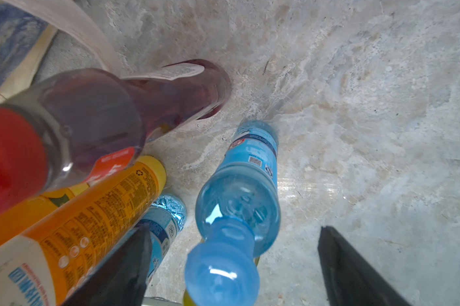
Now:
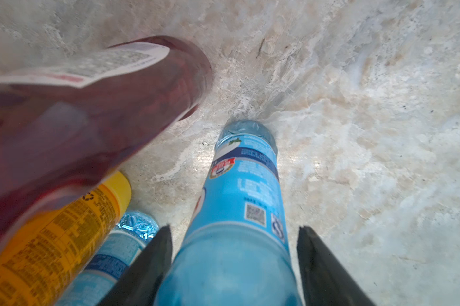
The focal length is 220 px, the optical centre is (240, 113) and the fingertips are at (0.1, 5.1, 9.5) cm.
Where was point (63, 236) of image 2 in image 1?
[125, 194]
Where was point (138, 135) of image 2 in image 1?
[190, 109]
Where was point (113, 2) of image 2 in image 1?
[164, 37]
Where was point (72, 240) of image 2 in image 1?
[131, 198]
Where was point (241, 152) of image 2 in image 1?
[249, 136]
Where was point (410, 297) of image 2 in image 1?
[398, 281]
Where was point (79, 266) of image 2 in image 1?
[133, 219]
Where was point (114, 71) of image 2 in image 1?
[181, 75]
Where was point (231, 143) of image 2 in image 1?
[243, 133]
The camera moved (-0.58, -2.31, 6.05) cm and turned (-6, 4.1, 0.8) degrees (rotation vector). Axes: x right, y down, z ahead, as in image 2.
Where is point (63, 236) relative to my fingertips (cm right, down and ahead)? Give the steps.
Same point in image 1: (125, 194)
Lens distortion: small
With the camera's turn undone = (125, 194) rotated by (6, -4.1, -0.8) degrees = (109, 173)
Disparity in y = 173 − 236 = -63 px
Pixels from centre = 173 − 113 = 60 px
Depth = (focal length × move down − pixels from centre × move ahead) ÷ disparity = (220 × (-2.31) − 60 × 6.05) ÷ (-63) = (-508.2 − 363) ÷ (-63) = -871.2 ÷ (-63) = 13.8 cm
Right of the camera ≈ -11.1 cm
Down from the camera ≈ 7.2 cm
From the fingertips = (right, down, depth) − fingertips = (-11.1, 7.2, 13.8) − (0.1, 5.1, 9.5) = (-11.2, 2.1, 4.3) cm
If I closed now, would that point be between the fingertips? no
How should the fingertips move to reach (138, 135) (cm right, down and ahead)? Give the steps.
Same point in image 1: (190, 109)
Lens distortion: small
With the camera's turn undone = (190, 109) rotated by (6, -4.1, -0.8) degrees = (172, 86)
Disparity in y = 86 − 135 = -49 px
Pixels from centre = 86 − 113 = -27 px
Depth = (focal length × move down − pixels from centre × move ahead) ÷ disparity = (220 × (-2.31) − (-27) × 6.05) ÷ (-49) = (-508.2 − (-163.35)) ÷ (-49) = -344.85 ÷ (-49) = 7.0 cm
Right of the camera = (x − centre x) × depth ÷ focal length = (138 − 240) × 7.0 ÷ 220 = -3.2 cm
Down from the camera = (y − centre y) × depth ÷ focal length = (135 − 113) × 7.0 ÷ 220 = 0.7 cm
From the fingertips = (right, down, depth) − fingertips = (-3.2, 0.7, 7.0) − (0.1, 5.1, 9.5) = (-3.3, -4.4, -2.5) cm
If I closed now, would that point be between the fingertips? no
